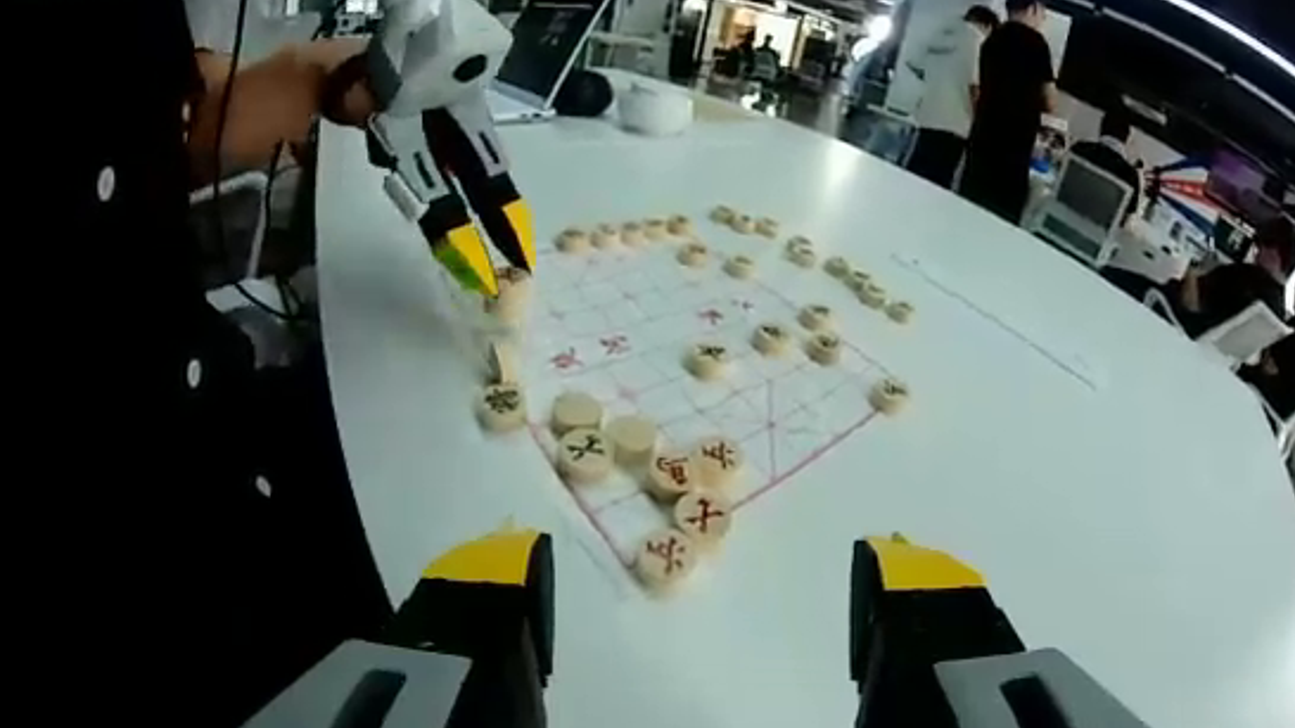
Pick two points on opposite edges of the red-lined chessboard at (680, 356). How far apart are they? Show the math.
Real size ≈ 24.0 cm
Edges: (526, 322), (869, 399)
Size in pixels = √((869 - 526)² + (399 - 322)²) = 352 px
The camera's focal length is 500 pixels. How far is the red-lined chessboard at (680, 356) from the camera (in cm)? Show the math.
Distance = focal length × real size / size in pixels = 500 × 24.0 / 352 = 34.1 cm
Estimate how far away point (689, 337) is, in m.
0.349
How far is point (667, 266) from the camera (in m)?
0.434
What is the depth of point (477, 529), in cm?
18.9
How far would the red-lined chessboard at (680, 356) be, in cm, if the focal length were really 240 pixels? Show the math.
Distance = focal length × real size / size in pixels = 240 × 24.0 / 352 = 16.4 cm
